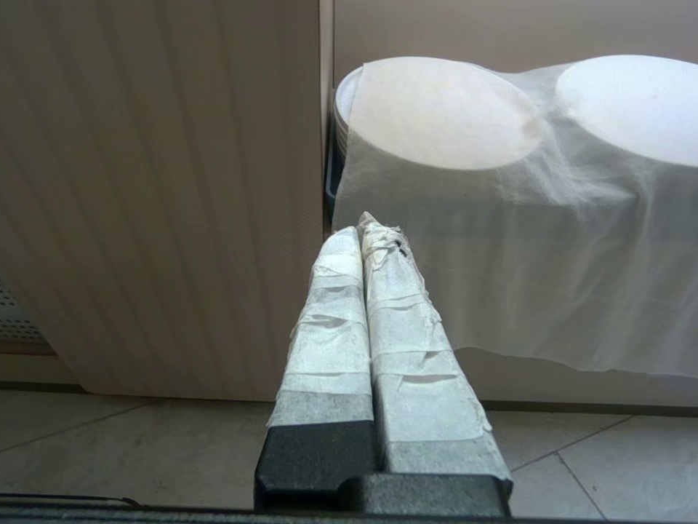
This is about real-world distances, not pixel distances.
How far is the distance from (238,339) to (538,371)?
434 mm

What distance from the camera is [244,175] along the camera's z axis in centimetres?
42.7

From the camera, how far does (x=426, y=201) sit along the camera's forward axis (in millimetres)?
469

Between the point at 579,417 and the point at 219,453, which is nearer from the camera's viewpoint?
the point at 219,453

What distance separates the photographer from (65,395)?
2.538ft

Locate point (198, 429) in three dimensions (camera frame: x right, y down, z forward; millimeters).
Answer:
(-252, 277, 743)

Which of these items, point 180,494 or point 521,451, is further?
point 521,451

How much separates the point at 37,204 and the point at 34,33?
187 mm

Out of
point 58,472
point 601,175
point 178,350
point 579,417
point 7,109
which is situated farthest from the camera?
point 579,417

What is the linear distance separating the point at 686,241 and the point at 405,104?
13.20 inches

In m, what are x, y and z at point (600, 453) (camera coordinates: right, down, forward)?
(0.394, 0.301, 0.743)

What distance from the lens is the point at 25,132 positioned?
395mm

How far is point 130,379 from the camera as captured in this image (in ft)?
2.289

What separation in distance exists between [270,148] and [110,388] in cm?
54.2

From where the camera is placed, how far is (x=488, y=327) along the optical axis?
0.590 m

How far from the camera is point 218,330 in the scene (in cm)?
59.9

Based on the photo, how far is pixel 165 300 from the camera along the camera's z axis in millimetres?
561

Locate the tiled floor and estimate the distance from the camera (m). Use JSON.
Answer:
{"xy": [73, 451], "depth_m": 0.711}
